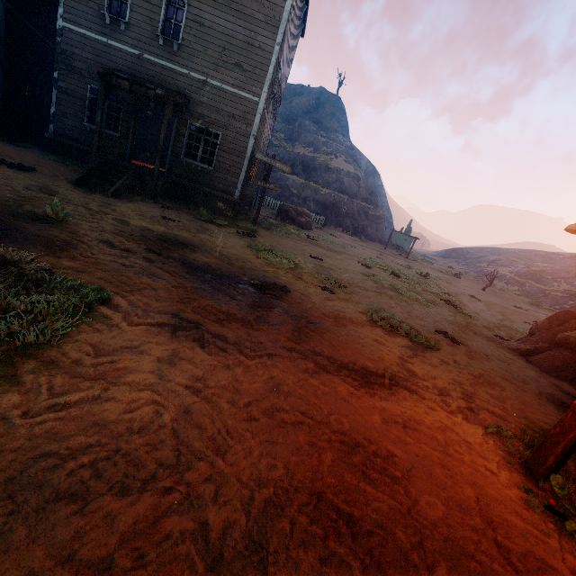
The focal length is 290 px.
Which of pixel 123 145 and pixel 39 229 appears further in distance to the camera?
pixel 123 145

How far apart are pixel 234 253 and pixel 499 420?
6623 millimetres

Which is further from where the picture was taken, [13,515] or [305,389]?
[305,389]

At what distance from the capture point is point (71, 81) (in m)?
11.4

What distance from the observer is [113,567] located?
1.42 metres

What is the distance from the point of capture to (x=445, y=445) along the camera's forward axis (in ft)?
10.5

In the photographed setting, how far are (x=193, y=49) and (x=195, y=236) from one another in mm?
8408

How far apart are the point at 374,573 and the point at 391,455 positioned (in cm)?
111

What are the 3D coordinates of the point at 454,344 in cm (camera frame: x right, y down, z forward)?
(398, 134, 686)

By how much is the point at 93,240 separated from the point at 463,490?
638 cm

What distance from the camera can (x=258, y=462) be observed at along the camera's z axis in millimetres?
2227

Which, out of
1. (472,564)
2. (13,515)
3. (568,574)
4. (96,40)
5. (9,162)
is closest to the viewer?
(13,515)

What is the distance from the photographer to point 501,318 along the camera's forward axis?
517 inches

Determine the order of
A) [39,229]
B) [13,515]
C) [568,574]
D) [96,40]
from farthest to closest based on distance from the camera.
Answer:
[96,40], [39,229], [568,574], [13,515]

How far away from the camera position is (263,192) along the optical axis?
42.4ft

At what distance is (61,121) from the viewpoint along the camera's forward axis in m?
11.8

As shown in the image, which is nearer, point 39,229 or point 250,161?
point 39,229

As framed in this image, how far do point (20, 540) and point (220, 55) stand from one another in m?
14.4

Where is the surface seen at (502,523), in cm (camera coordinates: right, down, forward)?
(181, 199, 243)

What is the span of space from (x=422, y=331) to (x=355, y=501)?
5521 mm

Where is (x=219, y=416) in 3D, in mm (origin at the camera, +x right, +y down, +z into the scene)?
(-597, 1112, 2498)

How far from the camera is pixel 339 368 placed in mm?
3984

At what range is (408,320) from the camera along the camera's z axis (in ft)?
24.5
